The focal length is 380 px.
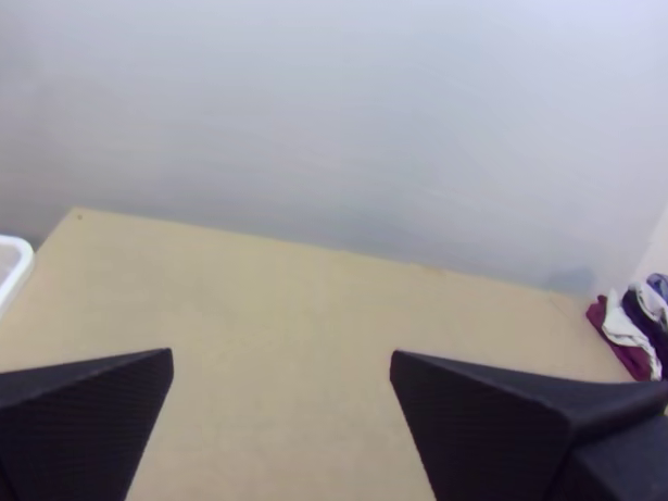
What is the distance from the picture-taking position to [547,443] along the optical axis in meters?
0.049

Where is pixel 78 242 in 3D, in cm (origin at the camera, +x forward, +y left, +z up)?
(40.8, 33.1, 1.3)

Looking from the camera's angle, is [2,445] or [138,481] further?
[138,481]

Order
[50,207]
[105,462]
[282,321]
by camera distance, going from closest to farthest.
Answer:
[105,462]
[282,321]
[50,207]

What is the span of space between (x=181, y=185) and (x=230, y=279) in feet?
0.878

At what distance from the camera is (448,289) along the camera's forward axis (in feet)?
1.953

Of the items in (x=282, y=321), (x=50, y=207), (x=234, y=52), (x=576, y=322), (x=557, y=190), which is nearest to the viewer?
(x=282, y=321)

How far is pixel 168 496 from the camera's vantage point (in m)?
0.208

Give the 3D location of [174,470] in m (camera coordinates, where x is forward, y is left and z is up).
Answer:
(0.228, 0.115, -0.166)

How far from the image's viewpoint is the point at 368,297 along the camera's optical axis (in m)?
0.507

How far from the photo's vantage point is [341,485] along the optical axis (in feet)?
0.867

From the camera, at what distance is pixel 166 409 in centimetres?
27.1

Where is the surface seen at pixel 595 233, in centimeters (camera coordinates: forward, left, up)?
(84.9, -72.8, 5.4)

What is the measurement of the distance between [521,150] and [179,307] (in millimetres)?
694

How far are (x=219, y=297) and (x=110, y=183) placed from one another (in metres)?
0.367

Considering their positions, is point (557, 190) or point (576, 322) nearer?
point (576, 322)

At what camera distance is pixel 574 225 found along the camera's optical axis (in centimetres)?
81.9

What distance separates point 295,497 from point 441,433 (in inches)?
8.85

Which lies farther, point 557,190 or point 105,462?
point 557,190

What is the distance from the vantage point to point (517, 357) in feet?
1.615

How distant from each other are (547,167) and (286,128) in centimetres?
56.8

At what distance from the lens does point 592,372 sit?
1.713 feet

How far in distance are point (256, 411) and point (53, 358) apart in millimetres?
197
